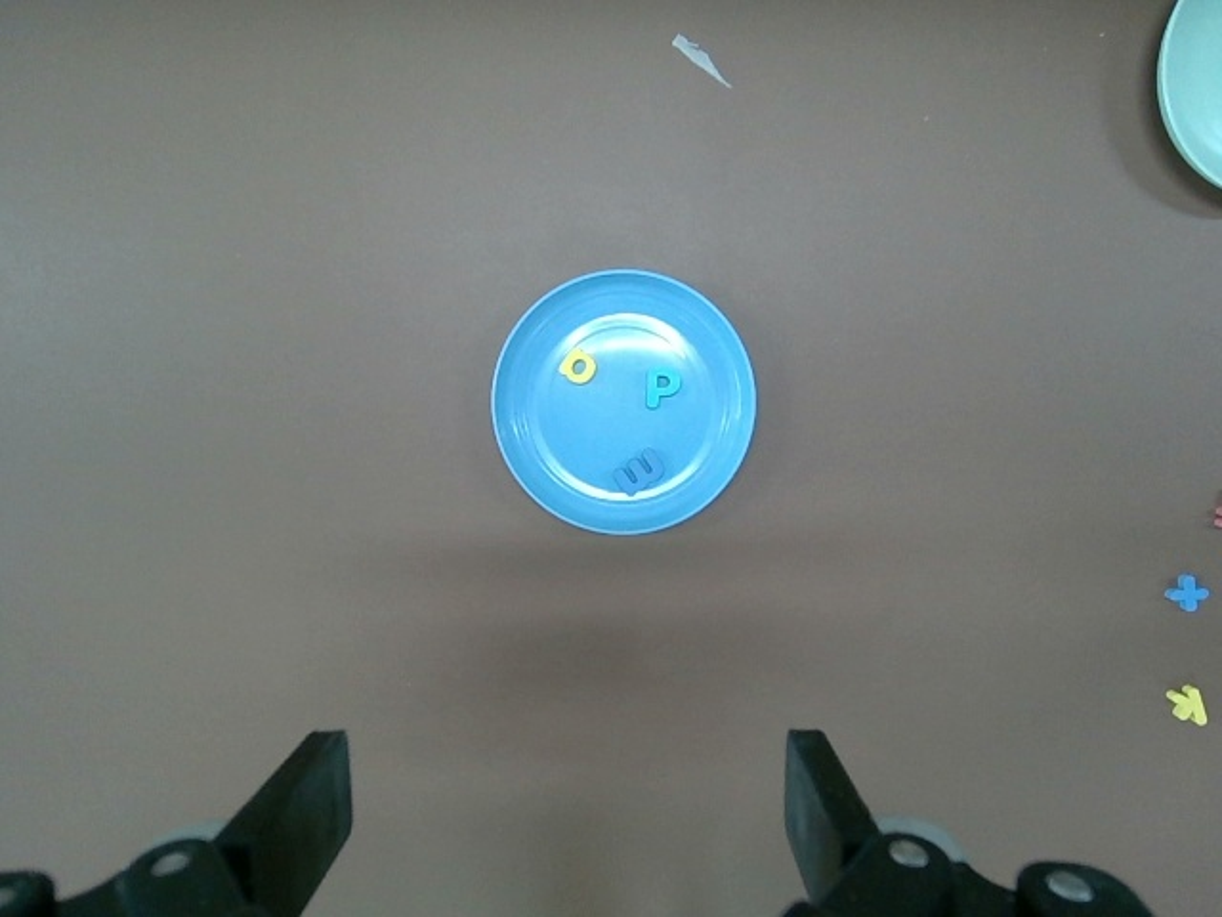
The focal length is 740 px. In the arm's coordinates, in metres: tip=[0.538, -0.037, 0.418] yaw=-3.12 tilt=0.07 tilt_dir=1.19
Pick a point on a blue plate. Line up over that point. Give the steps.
Blue plate: pixel (575, 461)
Going straight down, the gripper lands at: (618, 464)
Offset right in the picture ≈ -0.033 m
Offset up in the picture ≈ 0.004 m
Picture right, in the arm's axes = (cos(yaw), sin(yaw)) = (cos(-3.12), sin(-3.12)) = (-1.000, -0.022)
Picture up, in the arm's axes = (-sin(yaw), cos(yaw)) = (0.022, -1.000)
Move = offset right × picture right + offset up × picture up = -0.033 × (-1.000, -0.022) + 0.004 × (0.022, -1.000) = (0.033, -0.003) m
New position = tip + move = (0.538, -0.037) + (0.033, -0.003) = (0.571, -0.040) m
Length of the move = √(0.033² + (-0.003)²) = 0.033 m
Lined up already (within 0.02 m)? 0.033 ≥ 0.02, so no
